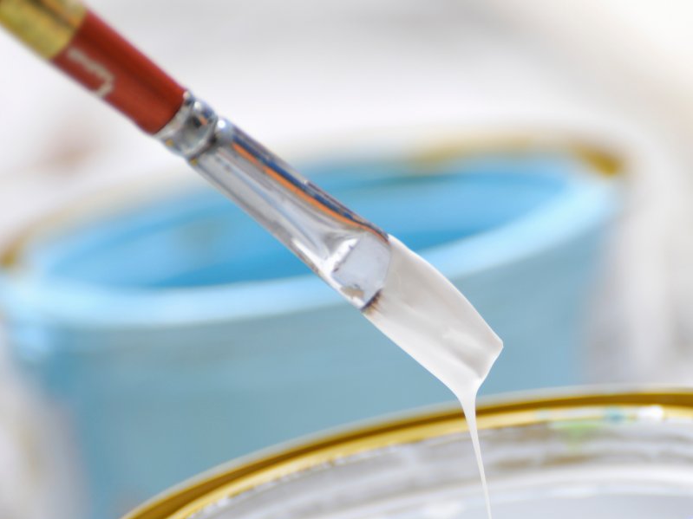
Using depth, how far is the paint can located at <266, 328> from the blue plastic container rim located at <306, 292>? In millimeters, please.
About 10 millimetres.
